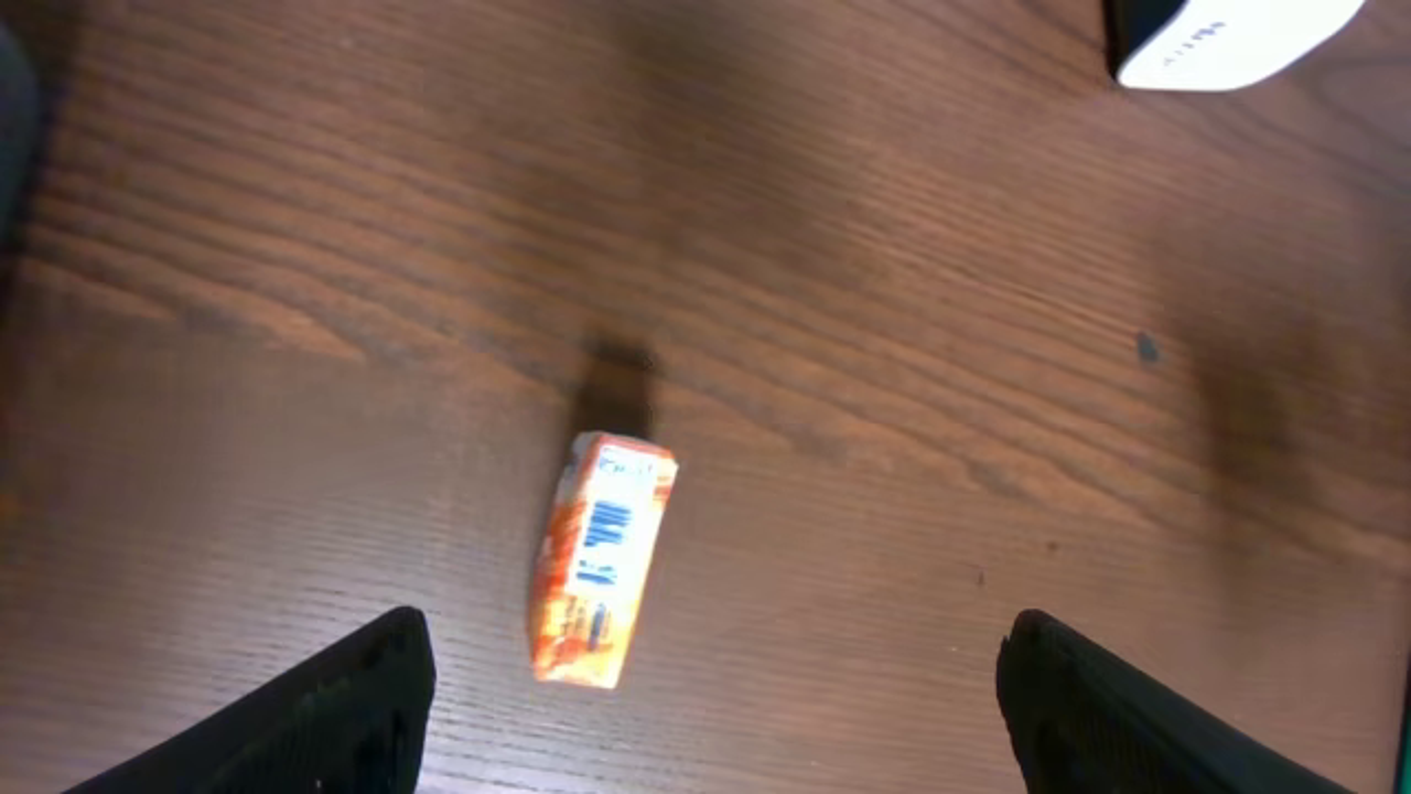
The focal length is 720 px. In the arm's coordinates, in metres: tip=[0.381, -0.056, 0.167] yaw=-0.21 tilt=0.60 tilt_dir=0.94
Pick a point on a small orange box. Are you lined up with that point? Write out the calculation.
Small orange box: pixel (620, 475)
Where the gripper would land, going straight down: (595, 542)
Gap right in the picture: about 0.007 m
Gap up in the picture: about 0.020 m
Picture right, in the arm's axes = (cos(yaw), sin(yaw)) = (cos(-0.21), sin(-0.21)) = (0.978, -0.208)
Picture up, in the arm's axes = (-sin(yaw), cos(yaw)) = (0.208, 0.978)
Move = gap right * picture right + gap up * picture up = 0.007 * (0.978, -0.208) + 0.020 * (0.208, 0.978) = (0.011, 0.018) m
Target = tip + move = (0.381, -0.056) + (0.011, 0.018) = (0.392, -0.038) m
Distance to move = sqrt(0.011^2 + 0.018^2) = 0.021 m
Lined up (within 0.02 m)? 0.021 >= 0.02, so no
